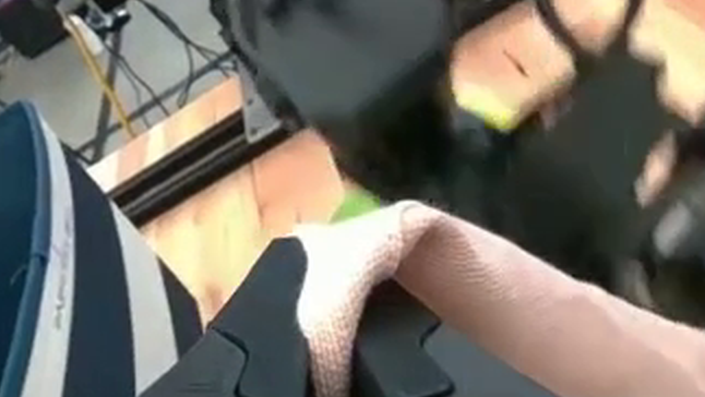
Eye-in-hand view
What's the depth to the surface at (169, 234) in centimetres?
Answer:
76.6
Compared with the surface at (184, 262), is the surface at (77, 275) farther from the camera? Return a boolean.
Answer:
false
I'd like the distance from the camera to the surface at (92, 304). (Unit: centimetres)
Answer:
39.0
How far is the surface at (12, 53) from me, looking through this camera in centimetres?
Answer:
366.6
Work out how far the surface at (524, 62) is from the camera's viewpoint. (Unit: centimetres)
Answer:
64.3
